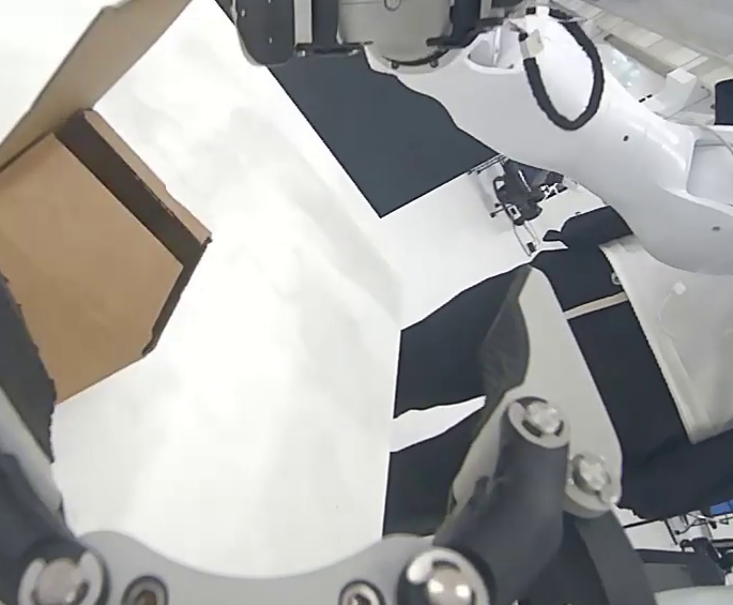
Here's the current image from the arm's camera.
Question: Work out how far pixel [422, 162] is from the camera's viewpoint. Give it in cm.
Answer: 120.0

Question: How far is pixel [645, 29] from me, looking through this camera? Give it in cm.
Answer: 692.7

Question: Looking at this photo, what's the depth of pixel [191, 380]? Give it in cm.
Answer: 29.5

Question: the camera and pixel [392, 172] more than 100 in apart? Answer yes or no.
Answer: no

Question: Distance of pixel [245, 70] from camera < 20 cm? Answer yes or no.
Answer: no

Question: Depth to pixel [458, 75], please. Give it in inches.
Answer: 15.3

